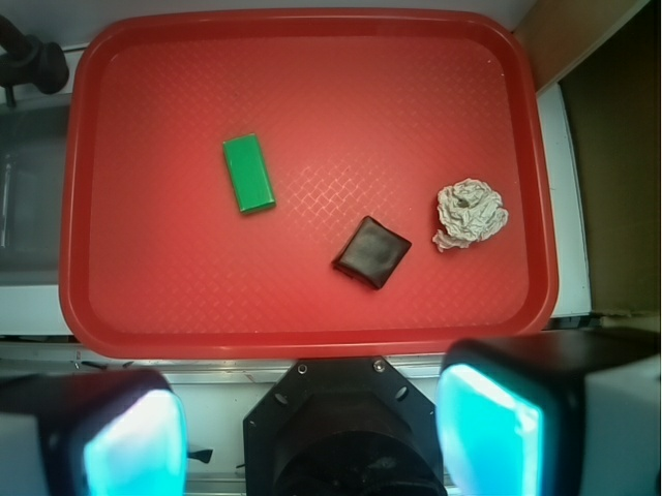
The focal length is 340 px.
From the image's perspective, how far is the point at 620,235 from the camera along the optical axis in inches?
10.45

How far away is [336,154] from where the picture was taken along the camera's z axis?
0.30 meters

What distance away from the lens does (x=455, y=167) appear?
300mm

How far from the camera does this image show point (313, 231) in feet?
0.95

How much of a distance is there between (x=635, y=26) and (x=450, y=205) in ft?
0.67

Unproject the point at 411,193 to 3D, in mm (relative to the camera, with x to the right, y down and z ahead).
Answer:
(84, -52, 296)

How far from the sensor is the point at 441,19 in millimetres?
301

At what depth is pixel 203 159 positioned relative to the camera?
0.29 m

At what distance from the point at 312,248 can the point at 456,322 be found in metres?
0.14

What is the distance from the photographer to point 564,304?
297 mm

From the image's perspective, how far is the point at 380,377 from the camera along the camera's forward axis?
26.2 cm

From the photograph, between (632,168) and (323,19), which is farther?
(323,19)

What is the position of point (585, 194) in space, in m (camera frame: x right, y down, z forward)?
(0.253, -0.054, 0.300)

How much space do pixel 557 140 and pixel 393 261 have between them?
21.1cm

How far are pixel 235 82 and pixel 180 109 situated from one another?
55 mm

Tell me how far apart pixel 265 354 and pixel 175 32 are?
0.30 m

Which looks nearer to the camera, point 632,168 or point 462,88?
point 632,168

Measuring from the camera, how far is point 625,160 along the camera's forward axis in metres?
0.26

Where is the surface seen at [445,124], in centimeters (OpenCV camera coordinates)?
(11.8, -11.6, 30.3)

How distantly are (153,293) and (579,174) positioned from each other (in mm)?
403
